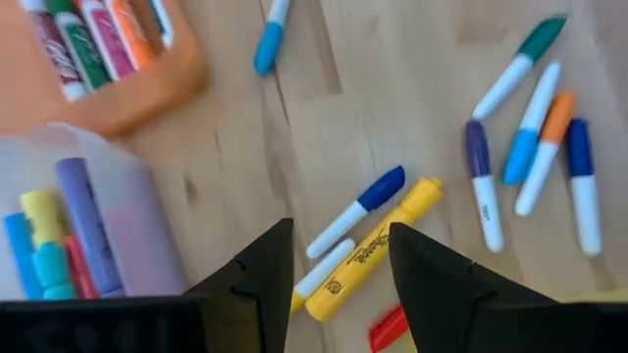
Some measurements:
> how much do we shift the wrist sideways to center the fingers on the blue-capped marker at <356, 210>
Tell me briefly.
Around 0.7 inches right.
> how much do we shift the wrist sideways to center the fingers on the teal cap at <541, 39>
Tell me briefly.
Around 5.5 inches right.
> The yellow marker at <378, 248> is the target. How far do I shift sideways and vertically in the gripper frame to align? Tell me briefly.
You'd move 1.2 inches right and 2.4 inches down.
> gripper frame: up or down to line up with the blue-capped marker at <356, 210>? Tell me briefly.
It's down.
